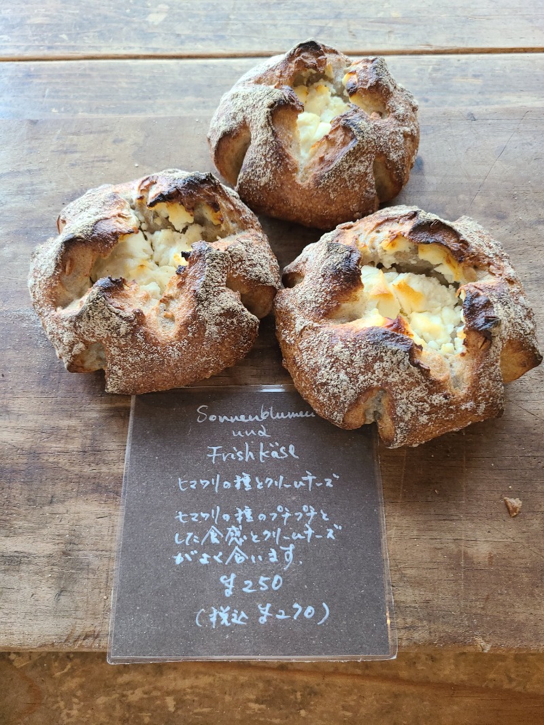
Prompt: In the real world, how wide is the golden brown bread crust at (x=185, y=301), in mm?
Response: 98mm.

Prompt: Estimate depth: the transparent price card. In mm, please.
Response: 314mm.

Prompt: Camera distance of the melted cheese on bread at (x=151, y=253), in mm?
Response: 327mm.

